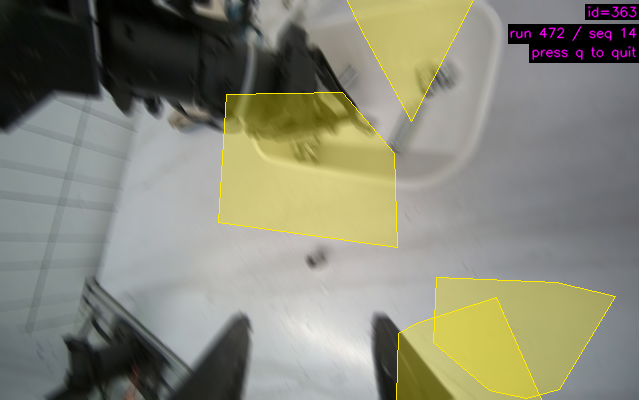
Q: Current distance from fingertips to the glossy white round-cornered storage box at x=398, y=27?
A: It measures 27.5 centimetres.
